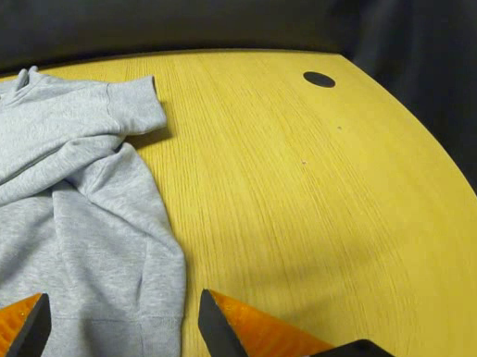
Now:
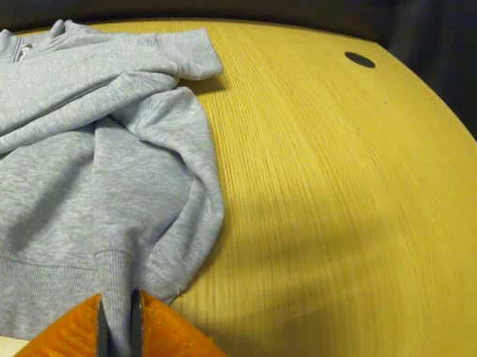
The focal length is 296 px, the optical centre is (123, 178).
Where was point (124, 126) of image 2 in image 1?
[77, 189]
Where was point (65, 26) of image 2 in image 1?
[29, 75]
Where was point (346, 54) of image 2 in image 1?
[305, 74]
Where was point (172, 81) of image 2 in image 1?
[116, 142]
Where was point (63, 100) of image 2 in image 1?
[18, 169]
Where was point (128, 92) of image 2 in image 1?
[71, 162]
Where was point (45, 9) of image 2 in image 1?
[13, 53]
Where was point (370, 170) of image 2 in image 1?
[310, 208]
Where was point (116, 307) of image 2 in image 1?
[62, 345]
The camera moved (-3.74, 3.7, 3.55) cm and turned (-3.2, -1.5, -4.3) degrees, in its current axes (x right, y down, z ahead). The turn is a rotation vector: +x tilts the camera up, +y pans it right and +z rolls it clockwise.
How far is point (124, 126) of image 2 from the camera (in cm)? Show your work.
In image 1: (77, 189)
Lens distortion: too large to triangulate
Depth ≈ 22.3 cm
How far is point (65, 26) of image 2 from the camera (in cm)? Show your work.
In image 1: (29, 75)
Lens distortion: too large to triangulate
Depth ≈ 38.9 cm
